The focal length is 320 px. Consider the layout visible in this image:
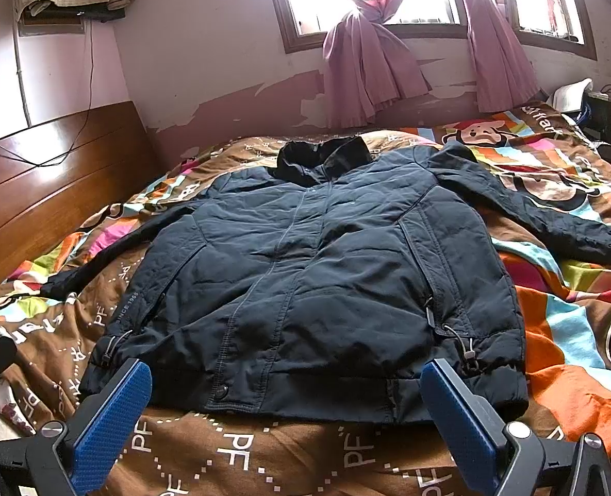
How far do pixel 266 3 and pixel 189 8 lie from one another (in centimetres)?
43.6

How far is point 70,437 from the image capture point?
56mm

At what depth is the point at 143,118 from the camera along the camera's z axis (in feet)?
5.277

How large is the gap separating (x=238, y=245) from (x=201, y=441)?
313 millimetres

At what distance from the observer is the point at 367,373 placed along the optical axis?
0.244 meters

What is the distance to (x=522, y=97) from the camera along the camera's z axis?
3.817 ft

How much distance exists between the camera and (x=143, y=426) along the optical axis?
0.239 metres

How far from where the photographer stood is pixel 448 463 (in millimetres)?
180

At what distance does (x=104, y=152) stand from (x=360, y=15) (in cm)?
136.4

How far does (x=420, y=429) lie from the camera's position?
0.721ft

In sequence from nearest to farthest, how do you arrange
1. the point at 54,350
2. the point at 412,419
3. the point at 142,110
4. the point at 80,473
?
the point at 80,473 → the point at 412,419 → the point at 54,350 → the point at 142,110

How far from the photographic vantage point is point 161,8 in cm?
128.7

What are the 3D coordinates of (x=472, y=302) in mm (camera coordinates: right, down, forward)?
(180, 55, 305)

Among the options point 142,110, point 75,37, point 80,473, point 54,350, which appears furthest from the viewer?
point 142,110

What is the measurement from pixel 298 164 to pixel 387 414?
2.185 feet

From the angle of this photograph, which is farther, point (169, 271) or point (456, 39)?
point (456, 39)

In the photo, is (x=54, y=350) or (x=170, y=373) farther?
(x=54, y=350)

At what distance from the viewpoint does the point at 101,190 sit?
1207mm

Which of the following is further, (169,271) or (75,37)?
(75,37)

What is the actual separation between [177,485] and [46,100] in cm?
158.2

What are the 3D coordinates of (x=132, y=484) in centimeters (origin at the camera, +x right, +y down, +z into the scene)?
(-14.7, 20.3, 18.7)

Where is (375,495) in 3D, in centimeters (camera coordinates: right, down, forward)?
(5.6, 18.2, 18.1)

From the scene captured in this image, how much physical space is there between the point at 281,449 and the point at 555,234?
1.726 feet
